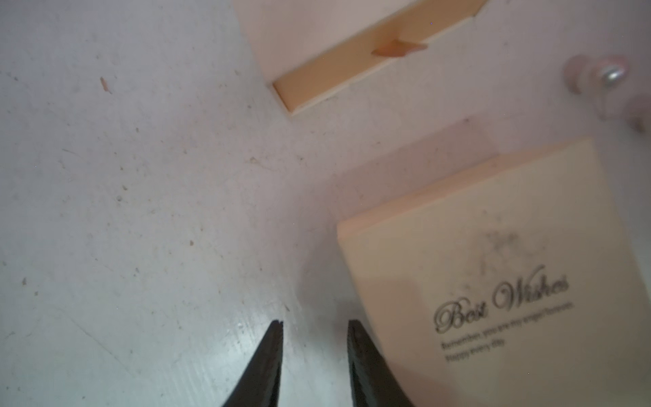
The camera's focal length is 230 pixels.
Q1. Please give distance of the spot at x=550, y=142 from the spot at x=364, y=378. I need it in m. Format: JSON
A1. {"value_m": 0.120}

Q2. Has the spot at x=550, y=142 got more than 0.3 metres of space between it and the camera? Format: JSON
A2. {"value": false}

Q3. What's the distance between the spot at x=462, y=305 and the spot at x=139, y=104 in m? Format: JSON
A3. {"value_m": 0.165}

Q4. The spot at x=139, y=104 and the spot at x=462, y=305: which of them is farther from the lens? Format: JSON
A4. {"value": "spot at x=139, y=104"}

